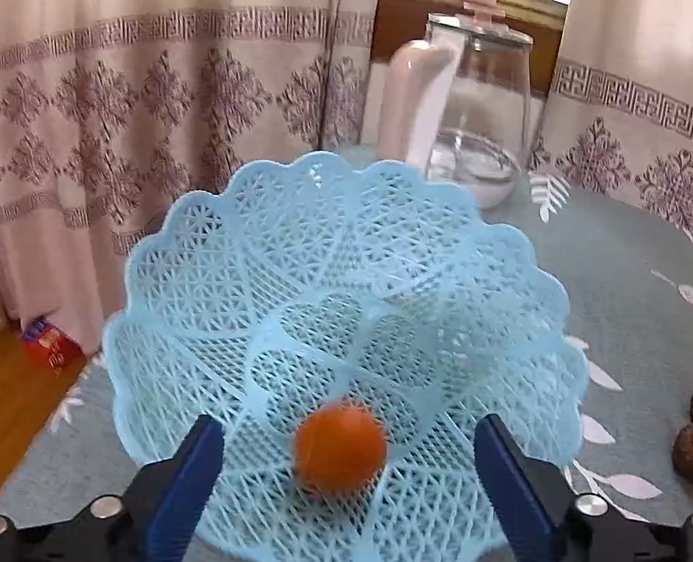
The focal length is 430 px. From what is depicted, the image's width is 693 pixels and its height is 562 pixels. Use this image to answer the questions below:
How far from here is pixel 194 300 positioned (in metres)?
0.215

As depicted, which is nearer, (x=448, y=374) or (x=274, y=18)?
(x=448, y=374)

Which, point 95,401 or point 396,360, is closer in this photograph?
point 95,401

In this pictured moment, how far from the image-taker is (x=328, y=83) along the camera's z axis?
1.940ft

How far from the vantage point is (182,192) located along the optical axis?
0.679 metres

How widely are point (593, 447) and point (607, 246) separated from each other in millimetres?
268

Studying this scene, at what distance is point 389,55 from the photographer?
579 millimetres

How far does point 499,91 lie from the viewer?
37.9 cm

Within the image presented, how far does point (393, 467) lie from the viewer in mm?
177

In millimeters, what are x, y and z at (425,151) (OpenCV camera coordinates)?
(76, -126, 395)

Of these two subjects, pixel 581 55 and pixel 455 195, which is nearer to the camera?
pixel 455 195

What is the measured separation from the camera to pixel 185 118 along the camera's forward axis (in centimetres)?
61.7

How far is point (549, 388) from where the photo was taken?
0.182m

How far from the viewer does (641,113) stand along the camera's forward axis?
0.479m

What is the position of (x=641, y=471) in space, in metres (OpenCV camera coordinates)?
(0.175, 0.108, 0.187)

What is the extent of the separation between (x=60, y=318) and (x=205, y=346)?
3.843ft

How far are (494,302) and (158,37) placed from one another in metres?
0.675

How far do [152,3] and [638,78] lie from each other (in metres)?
0.755

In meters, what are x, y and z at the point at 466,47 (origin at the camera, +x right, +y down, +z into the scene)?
(0.109, -0.216, 0.336)

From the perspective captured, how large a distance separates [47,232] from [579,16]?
47.98 inches

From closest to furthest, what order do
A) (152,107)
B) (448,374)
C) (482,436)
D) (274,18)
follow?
(482,436) → (448,374) → (274,18) → (152,107)

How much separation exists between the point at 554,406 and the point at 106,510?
0.179 m

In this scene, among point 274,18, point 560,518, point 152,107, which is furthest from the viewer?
point 152,107
